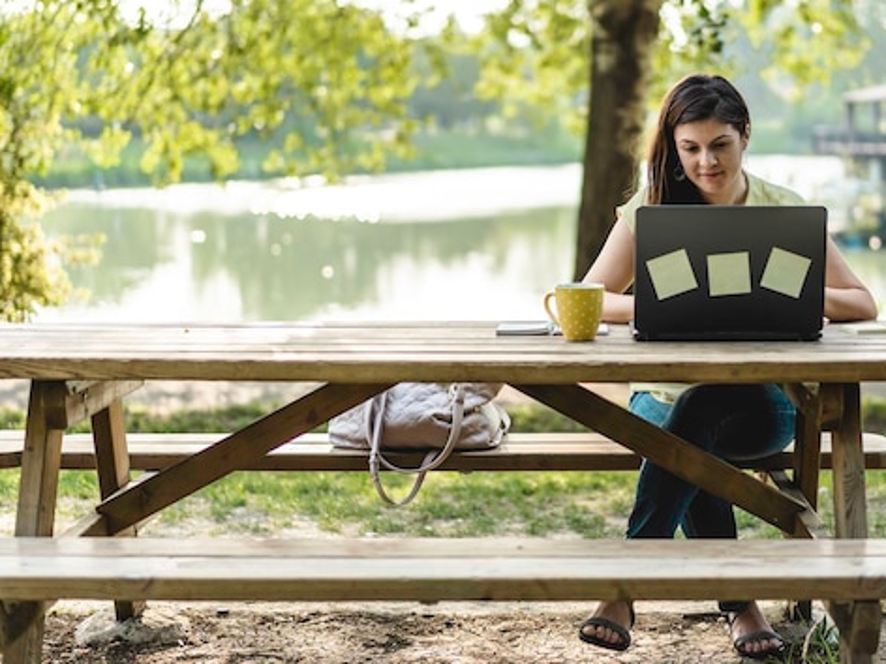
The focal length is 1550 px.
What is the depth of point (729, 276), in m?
2.998
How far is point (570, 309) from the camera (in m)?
3.049
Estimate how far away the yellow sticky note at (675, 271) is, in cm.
299.8
